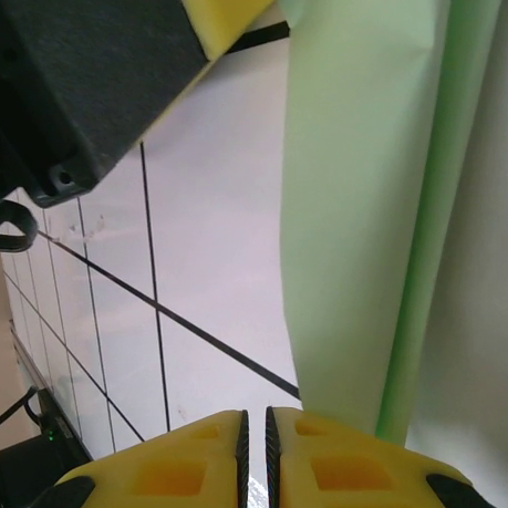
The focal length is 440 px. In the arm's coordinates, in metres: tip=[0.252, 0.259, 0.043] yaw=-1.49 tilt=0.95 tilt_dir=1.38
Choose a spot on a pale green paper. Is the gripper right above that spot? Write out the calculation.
Pale green paper: at (365, 55)
Spot straight below the gripper: (359, 384)
Offset right in the picture ~ 0.011 m
Offset up in the picture ~ 0.073 m
Picture right, in the arm's axes = (cos(yaw), sin(yaw)) = (cos(-1.49), sin(-1.49)) = (0.081, -0.997)
Picture up, in the arm's axes = (-sin(yaw), cos(yaw)) = (0.997, 0.081)
Move = offset right * picture right + offset up * picture up = 0.011 * (0.081, -0.997) + 0.073 * (0.997, 0.081) = (0.074, -0.005) m
New position = tip + move = (0.252, 0.259) + (0.074, -0.005) = (0.326, 0.254) m
Length of the move = sqrt(0.074**2 + (-0.005)**2) = 0.074 m
Lined up (within 0.02 m)? 0.074 >= 0.02, so no
